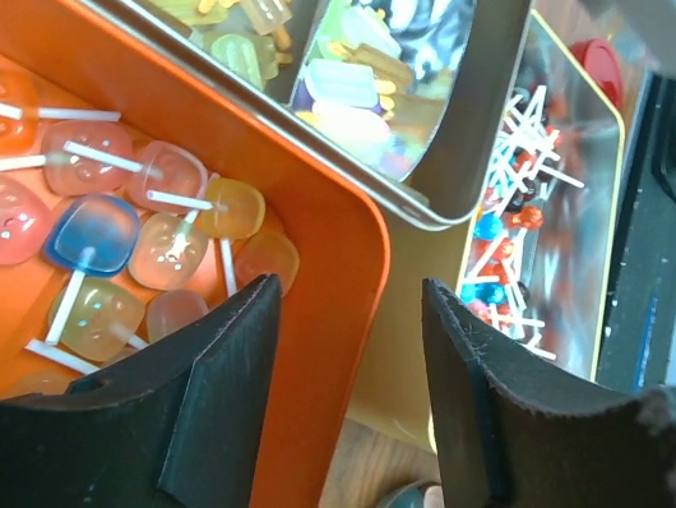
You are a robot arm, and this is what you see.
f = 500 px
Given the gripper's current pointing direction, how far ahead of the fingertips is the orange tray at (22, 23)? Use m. 0.020 metres or so.
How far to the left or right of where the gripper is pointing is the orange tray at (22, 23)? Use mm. It's 69 millimetres left.
